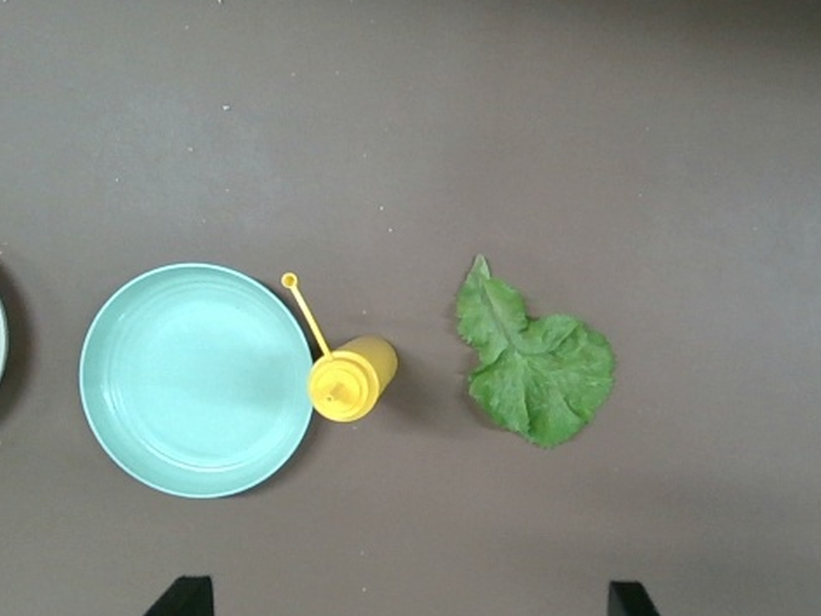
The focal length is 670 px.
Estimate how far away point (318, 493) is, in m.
0.59
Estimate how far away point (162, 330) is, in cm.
57.3
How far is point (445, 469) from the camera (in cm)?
59.4
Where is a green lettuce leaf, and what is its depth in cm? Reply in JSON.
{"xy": [537, 366], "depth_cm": 57.1}
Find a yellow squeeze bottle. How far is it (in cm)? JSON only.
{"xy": [351, 377], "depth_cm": 43.2}
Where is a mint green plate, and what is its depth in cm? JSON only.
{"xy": [195, 380], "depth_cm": 57.7}
